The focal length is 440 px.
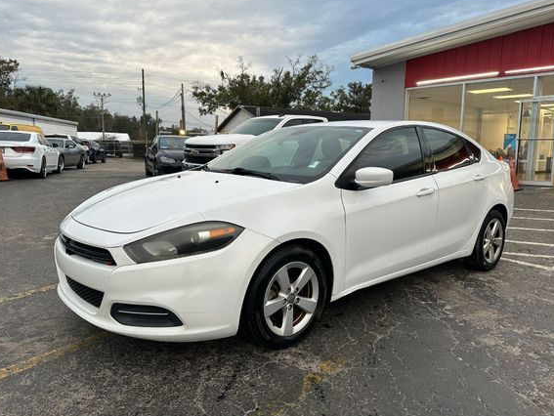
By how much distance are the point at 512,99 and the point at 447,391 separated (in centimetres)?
1283

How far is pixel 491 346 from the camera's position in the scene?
3.04 m

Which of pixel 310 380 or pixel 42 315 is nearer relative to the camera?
pixel 310 380

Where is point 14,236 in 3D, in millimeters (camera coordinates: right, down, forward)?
(-3641, 399, 6164)

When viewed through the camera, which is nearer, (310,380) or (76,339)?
(310,380)

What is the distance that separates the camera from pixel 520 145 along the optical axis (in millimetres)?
12773

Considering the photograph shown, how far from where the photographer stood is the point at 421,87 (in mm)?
14896

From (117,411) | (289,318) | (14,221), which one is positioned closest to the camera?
(117,411)

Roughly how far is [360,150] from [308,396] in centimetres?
184

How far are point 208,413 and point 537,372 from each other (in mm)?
2022

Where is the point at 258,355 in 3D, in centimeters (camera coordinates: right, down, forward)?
(-12, 96, 286)

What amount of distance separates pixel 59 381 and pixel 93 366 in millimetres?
207

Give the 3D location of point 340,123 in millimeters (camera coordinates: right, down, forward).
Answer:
(593, -788, 4108)

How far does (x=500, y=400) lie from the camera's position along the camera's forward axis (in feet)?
7.90

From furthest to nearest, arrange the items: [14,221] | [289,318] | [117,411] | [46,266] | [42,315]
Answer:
[14,221], [46,266], [42,315], [289,318], [117,411]

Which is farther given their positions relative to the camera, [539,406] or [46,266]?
[46,266]

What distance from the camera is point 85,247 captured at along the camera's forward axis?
8.92 feet

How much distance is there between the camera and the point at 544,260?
203 inches

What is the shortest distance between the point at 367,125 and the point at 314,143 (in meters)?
0.48

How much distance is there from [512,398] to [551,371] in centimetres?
50

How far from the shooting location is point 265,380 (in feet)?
8.49

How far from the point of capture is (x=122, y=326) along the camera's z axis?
8.33 feet

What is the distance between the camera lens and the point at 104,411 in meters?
2.29
